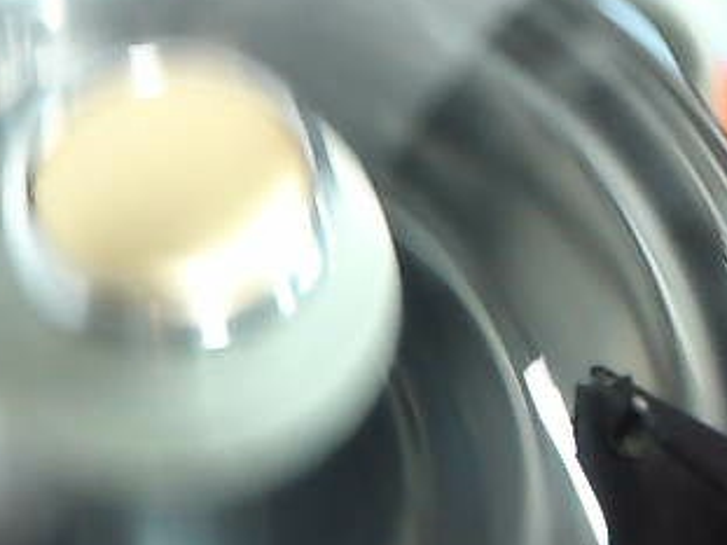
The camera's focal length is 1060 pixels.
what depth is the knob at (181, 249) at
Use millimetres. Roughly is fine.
139 millimetres.
